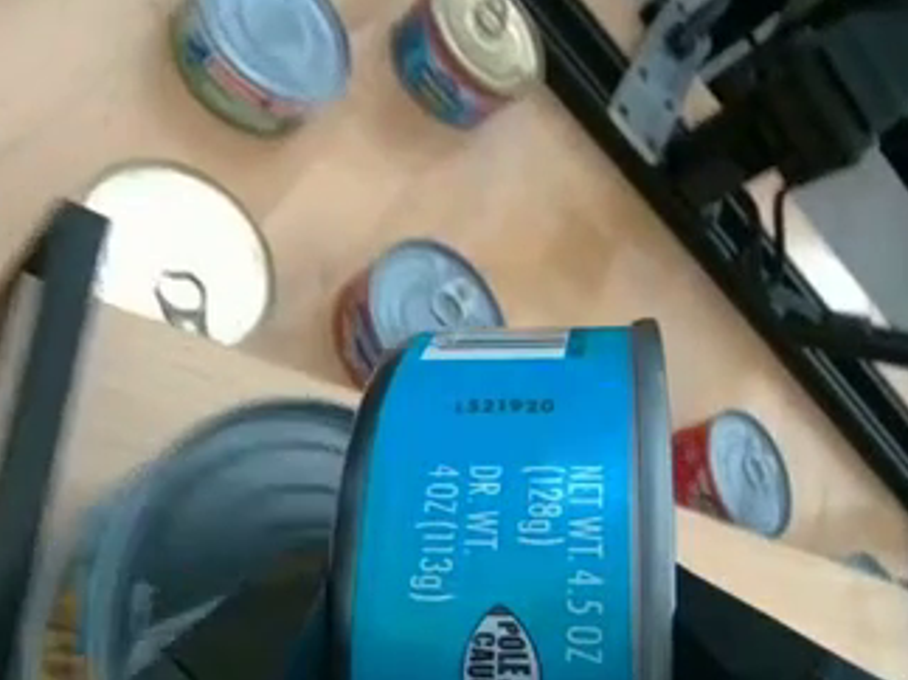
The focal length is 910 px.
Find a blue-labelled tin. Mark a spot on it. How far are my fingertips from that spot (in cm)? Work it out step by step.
Where the fingertips would meet: pixel (465, 593), depth ≈ 11.0 cm
Blue-labelled tin: pixel (504, 566), depth ≈ 8.6 cm
Forward = object depth − fingertip depth = 8.6 − 11.0 = -2.4 cm
Right of the fingertips ≈ 0.1 cm
Down from the fingertips ≈ -0.7 cm
Straight-line distance = √(forward² + right² + down²) = √((-2.4)² + 0.1² + (-0.7)²) = 2.5 cm
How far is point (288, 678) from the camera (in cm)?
7.3
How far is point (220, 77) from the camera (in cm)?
43.4
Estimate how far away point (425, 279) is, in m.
0.465
